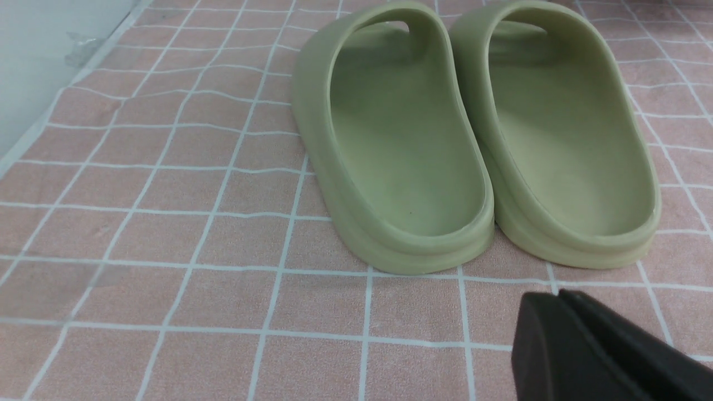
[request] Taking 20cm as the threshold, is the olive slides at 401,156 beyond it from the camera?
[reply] Yes
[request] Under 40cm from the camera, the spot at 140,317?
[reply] Yes
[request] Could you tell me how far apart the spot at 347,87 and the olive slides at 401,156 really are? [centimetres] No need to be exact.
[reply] About 9cm
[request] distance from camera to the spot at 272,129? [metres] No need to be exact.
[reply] About 0.36m
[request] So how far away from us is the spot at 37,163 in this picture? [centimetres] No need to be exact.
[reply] About 34cm
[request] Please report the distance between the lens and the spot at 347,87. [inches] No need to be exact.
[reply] About 15in
